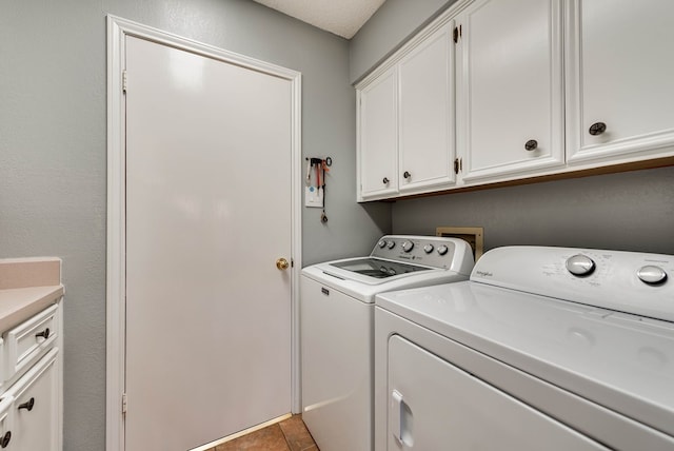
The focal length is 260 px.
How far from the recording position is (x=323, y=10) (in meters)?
1.62

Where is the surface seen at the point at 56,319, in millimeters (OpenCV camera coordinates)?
(-1177, 395, 1078)

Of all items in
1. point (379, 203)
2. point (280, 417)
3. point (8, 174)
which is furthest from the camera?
point (379, 203)

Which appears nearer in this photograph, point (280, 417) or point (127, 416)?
point (127, 416)

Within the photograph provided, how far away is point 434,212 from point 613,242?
863 mm

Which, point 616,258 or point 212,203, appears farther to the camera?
point 212,203

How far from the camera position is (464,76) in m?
1.18

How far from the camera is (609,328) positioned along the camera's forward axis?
2.12ft

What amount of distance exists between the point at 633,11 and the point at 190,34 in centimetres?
182

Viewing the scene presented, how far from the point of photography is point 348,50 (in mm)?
1910

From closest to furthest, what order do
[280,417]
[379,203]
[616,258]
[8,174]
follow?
[616,258] < [8,174] < [280,417] < [379,203]

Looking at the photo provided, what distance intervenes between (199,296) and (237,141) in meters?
0.90

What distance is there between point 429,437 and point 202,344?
1.21 metres

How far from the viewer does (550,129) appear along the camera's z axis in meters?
0.92

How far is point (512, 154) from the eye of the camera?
1028 millimetres

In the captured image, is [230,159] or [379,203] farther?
[379,203]

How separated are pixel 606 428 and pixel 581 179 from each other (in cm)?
105

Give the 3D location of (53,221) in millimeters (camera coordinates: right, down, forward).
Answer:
(-1248, -16, 1131)

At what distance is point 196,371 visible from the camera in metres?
1.39

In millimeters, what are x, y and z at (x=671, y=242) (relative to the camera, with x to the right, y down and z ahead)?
(1161, 60, 893)

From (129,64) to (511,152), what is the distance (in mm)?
1799

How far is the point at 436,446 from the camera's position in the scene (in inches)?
27.9

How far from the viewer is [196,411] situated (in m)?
1.39
